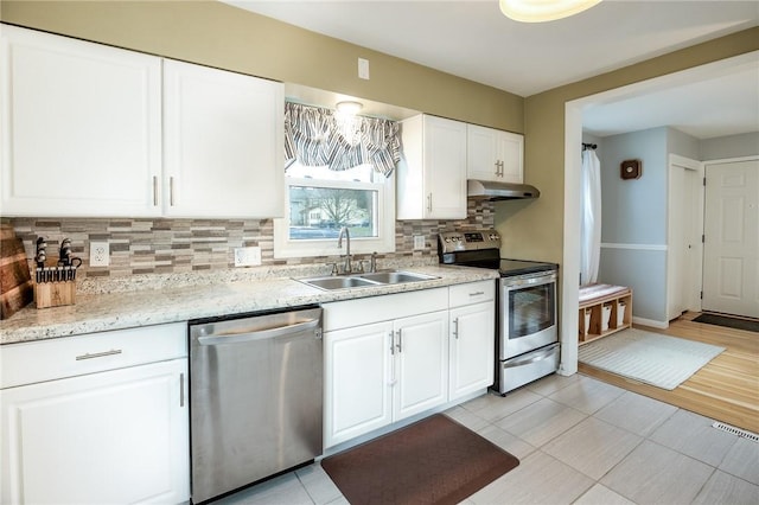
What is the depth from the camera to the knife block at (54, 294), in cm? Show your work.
Opposite edges: (34, 296), (75, 293)
Real span parallel to the image plane ≈ 17.6 cm
Span in pixels = sqrt((75 - 34)^2 + (296 - 293)^2) = 41 px
Focal length ≈ 370 px
Depth = focal length * real span / span in pixels = 370 * 17.6 / 41 = 158.8 cm
